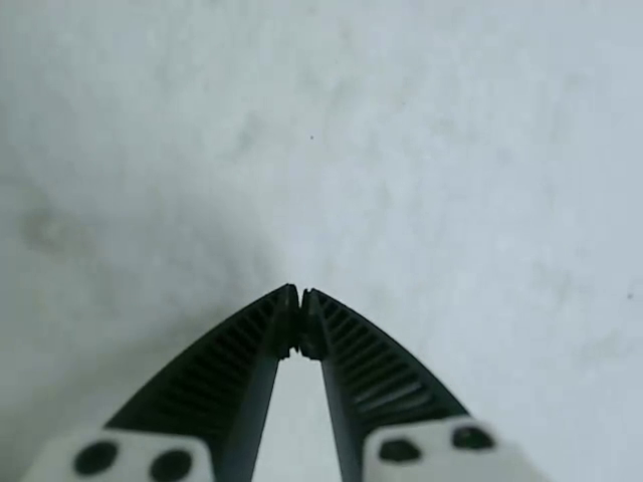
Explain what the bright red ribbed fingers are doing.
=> The ribbed fingers are black, not red, and their tips are close together with nothing visibly held between them.
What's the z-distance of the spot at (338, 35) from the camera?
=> about 15.3 cm
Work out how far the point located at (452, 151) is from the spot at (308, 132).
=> about 5.6 cm
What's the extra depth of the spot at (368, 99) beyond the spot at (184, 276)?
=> about 2.1 cm
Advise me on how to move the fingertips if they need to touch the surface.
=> Lower them slowly and press only lightly, so the tips don't scrape the surface or bend too far.
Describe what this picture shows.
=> Two black ribbed gripper fingers on white mounts meet near the middle of the view, in front of a mostly empty, pale surface with faint smudges and a few tiny dark specks.
